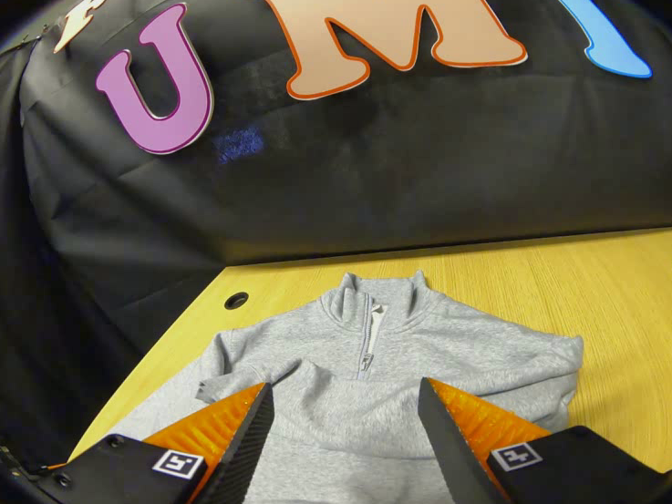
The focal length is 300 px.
Find the depth of point (310,91). (Unit: mm) Reply in plain English. Answer: Estimated at 384 mm.
Looking at this photo, what's the depth of point (143,236) in mm? Reply in plain English. Answer: Roughly 570 mm.
Does point (324,409) lie farther from the camera than point (532,232)? Answer: No
Is point (425,89) nearer the camera than point (233,404), or is it the reverse? Reply in plain English. Answer: Point (233,404), by the look of it.
Distance, point (143,236) to point (425,89) in mm? Reply in plain English. Answer: Somewhere around 651 mm.
